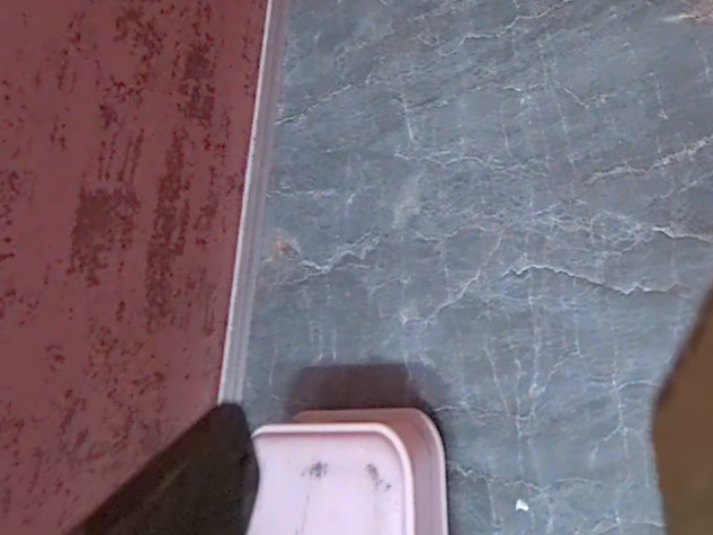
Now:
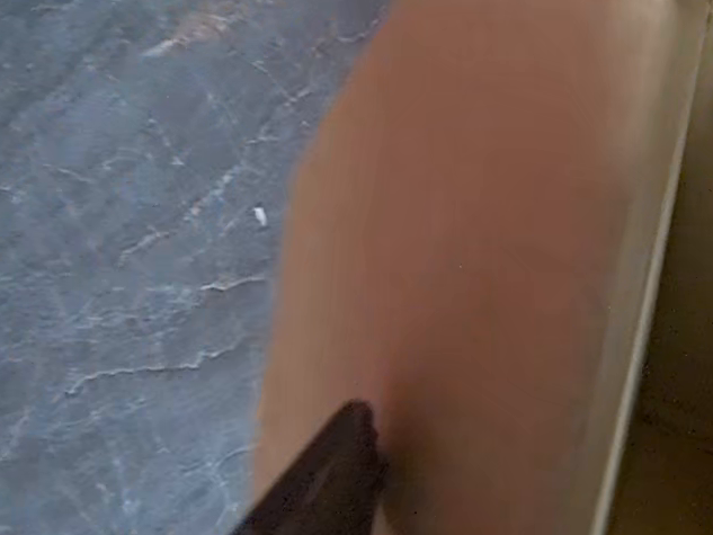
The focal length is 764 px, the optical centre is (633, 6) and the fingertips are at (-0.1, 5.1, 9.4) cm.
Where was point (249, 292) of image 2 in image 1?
[692, 247]
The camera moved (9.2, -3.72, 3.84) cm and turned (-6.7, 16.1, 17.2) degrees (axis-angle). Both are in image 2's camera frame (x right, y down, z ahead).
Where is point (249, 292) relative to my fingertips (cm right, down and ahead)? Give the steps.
In image 1: (692, 247)
Lens distortion: small
Without the rotation = (692, 247) rotated by (6.7, -16.1, -17.2) degrees = (534, 158)
Shift in x = 534 - 249 = 285 px
Pixels from centre = 534 - 633 = -99 px
Depth = (focal length * move right - pixels from centre * move ahead) / shift = (764 * 9.2 - (-99) * 3.84) / 285 = (7028.8 - (-380.16)) / 285 = 7408.96 / 285 = 26.0 cm
Right of the camera ≈ -13.1 cm
Down from the camera ≈ 9.1 cm
Offset = (right, down, depth) - fingertips = (-13.1, 9.1, 26.0) - (-0.1, 5.1, 9.4) = (-13.0, 4.0, 16.6) cm
Between the fingers? no
